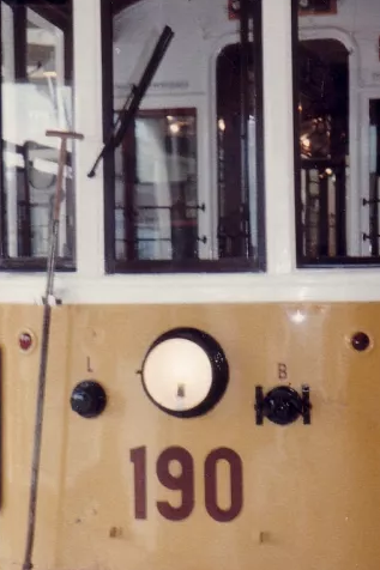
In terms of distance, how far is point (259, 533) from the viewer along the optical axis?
3.20m

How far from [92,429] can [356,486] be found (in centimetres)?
77

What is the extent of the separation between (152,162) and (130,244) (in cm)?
28

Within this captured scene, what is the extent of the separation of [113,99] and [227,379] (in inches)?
34.6

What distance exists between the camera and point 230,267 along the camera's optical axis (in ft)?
10.6

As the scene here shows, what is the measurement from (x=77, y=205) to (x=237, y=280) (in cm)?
54

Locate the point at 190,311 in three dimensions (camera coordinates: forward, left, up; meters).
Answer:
(3.22, 0.00, -0.08)

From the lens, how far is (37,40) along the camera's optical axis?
3481 mm

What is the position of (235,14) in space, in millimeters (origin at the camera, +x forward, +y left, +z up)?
(3346, -136, 807)

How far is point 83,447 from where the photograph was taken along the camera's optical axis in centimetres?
331

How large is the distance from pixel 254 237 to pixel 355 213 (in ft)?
1.17

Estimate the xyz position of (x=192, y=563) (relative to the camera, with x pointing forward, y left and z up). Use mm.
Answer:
(3229, -7, -787)

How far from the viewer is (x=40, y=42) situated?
347 centimetres

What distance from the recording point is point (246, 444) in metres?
3.19

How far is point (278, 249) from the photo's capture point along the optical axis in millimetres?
3191

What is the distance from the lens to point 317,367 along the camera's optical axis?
3.16 m

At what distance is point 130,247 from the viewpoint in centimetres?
334

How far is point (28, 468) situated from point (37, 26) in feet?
4.42
